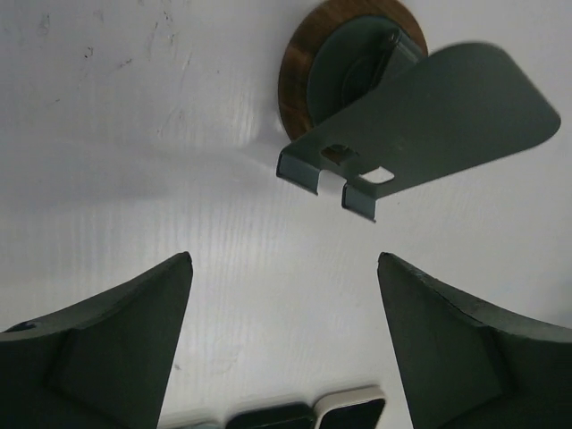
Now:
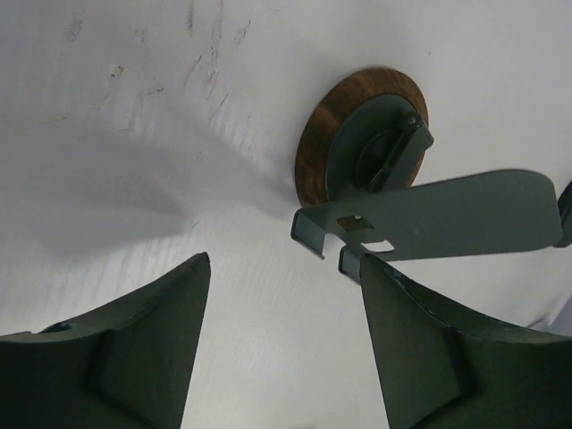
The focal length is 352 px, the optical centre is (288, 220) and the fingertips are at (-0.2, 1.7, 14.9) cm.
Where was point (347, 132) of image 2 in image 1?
[322, 66]
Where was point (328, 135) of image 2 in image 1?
[302, 72]
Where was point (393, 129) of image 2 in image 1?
[375, 52]
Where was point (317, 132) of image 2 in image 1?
[289, 72]
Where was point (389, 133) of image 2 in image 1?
[371, 58]
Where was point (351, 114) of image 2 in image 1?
[322, 46]
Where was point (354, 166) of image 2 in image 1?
[339, 99]
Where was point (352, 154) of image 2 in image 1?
[332, 86]
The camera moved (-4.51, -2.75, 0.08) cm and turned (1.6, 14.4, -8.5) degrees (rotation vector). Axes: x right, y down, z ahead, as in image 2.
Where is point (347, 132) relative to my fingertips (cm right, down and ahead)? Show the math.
Same point in image 1: (322, 66)
Lens distortion: small
Without the rotation = (322, 66) rotated by (-1.6, -14.4, 8.5) degrees = (255, 78)
Shift in x = 255 - 347 = -92 px
Pixels from centre = 255 - 288 = -33 px
Depth = (focal length * move right - pixels from centre * move ahead) / shift = (352 * (-4.51) - (-33) * 0.08) / (-92) = (-1587.52 - (-2.64)) / (-92) = -1584.88 / (-92) = 17.2 cm
Right of the camera = (x - centre x) * depth / focal length = (347 - 288) * 17.2 / 352 = 2.9 cm
Down from the camera = (y - centre y) * depth / focal length = (132 - 220) * 17.2 / 352 = -4.3 cm
Offset = (right, down, depth) - fingertips = (2.9, -4.3, 17.2) - (-0.2, 1.7, 14.9) = (3.1, -6.0, 2.3) cm
Would the fingertips close on that exact spot? no
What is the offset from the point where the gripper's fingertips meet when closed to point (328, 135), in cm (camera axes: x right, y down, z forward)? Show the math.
Same point in image 1: (302, 72)
Lens distortion: small
Without the rotation = (302, 72) rotated by (-1.6, -14.4, 8.5) degrees = (234, 79)
Shift in x = 234 - 328 = -94 px
Pixels from centre = 234 - 288 = -54 px
Depth = (focal length * move right - pixels from centre * move ahead) / shift = (352 * (-4.51) - (-54) * 0.08) / (-94) = (-1587.52 - (-4.32)) / (-94) = -1583.2 / (-94) = 16.8 cm
Right of the camera = (x - centre x) * depth / focal length = (328 - 288) * 16.8 / 352 = 1.9 cm
Down from the camera = (y - centre y) * depth / focal length = (135 - 220) * 16.8 / 352 = -4.1 cm
Offset = (right, down, depth) - fingertips = (1.9, -4.1, 16.8) - (-0.2, 1.7, 14.9) = (2.1, -5.8, 1.9) cm
Would the fingertips close on that exact spot? no
